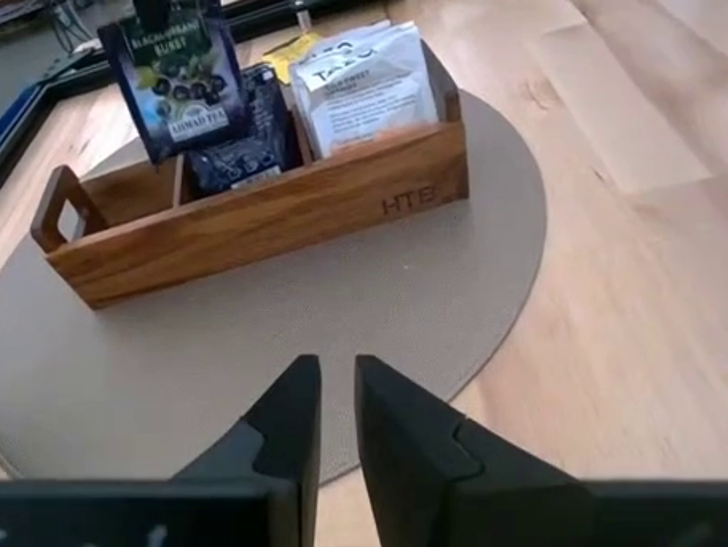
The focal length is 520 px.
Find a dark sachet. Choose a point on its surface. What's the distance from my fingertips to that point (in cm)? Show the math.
Where the fingertips would meet: at (338, 382), depth ≈ 11.0 cm
Dark sachet: at (176, 61), depth ≈ 26.9 cm
Forward = object depth - fingertip depth = 26.9 - 11.0 = 15.9 cm
Right of the fingertips ≈ -7.0 cm
Down from the fingertips ≈ -14.0 cm
Straight-line distance = √(forward² + right² + down²) = √(15.9² + (-7.0)² + (-14.0)²) = 22.3 cm
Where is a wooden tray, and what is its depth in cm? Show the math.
Location: (156, 238)
Edges: (45, 252), (459, 118)
Size in the image = √((459 - 45)² + (252 - 118)²) = 435 px
Actual size ≈ 23.7 cm
Distance = focal length · actual size / size in the image = 520 · 23.7 / 435 = 28.3 cm
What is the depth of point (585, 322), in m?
0.221
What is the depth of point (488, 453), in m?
0.064
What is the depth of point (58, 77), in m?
0.601
